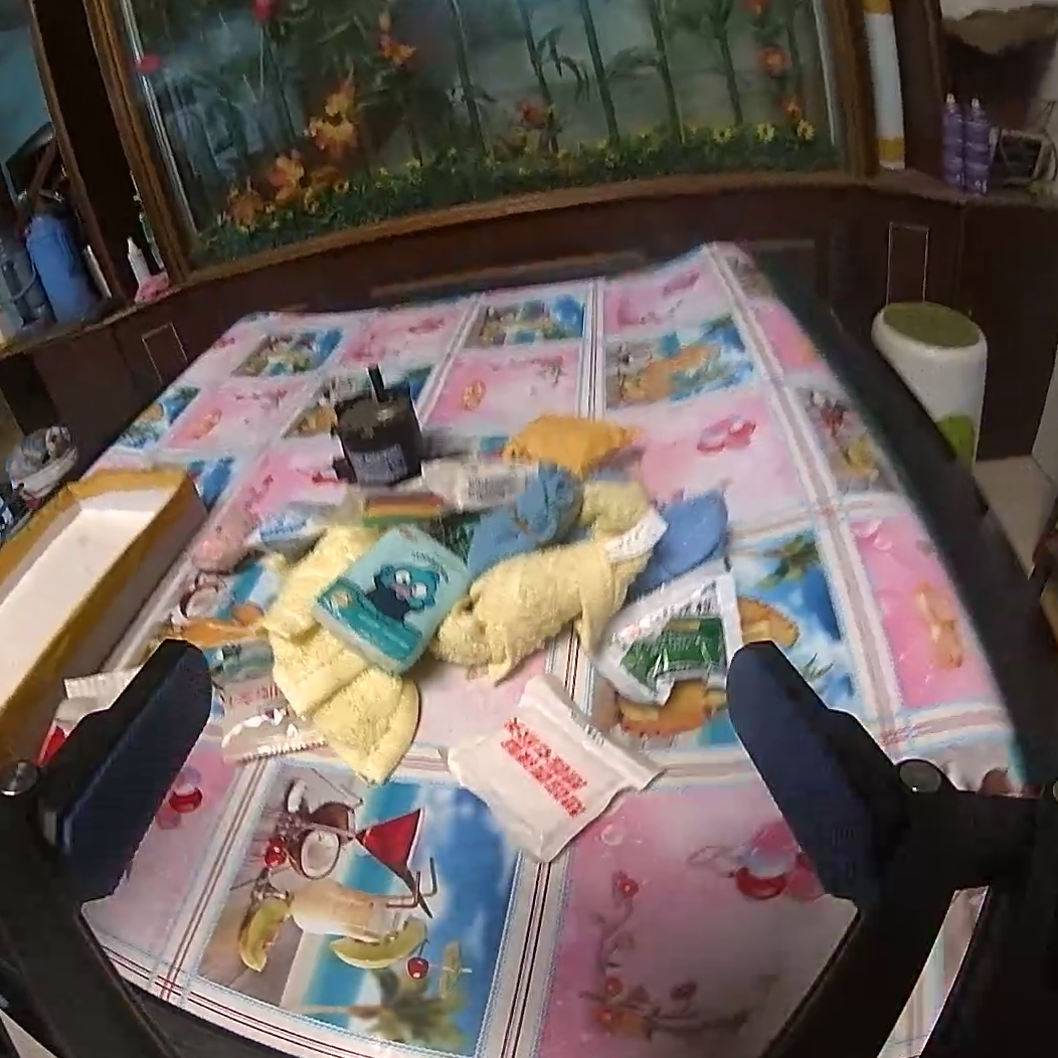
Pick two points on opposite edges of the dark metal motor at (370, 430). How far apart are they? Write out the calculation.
Physical size ≈ 6.0 cm
Opposite edges: (337, 441), (415, 416)
Size in pixels = √((415 − 337)² + (441 − 416)²) = 82 px
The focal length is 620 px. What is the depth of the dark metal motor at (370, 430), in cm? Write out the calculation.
Distance from the camera = focal length × physical size / size in pixels = 620 × 6.0 / 82 = 45.4 cm
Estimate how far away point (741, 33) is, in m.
1.092
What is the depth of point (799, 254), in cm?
128.5
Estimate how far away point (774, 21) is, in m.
1.048
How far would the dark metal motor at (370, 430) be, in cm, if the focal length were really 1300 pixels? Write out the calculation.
Distance from the camera = focal length × physical size / size in pixels = 1300 × 6.0 / 82 = 95.1 cm
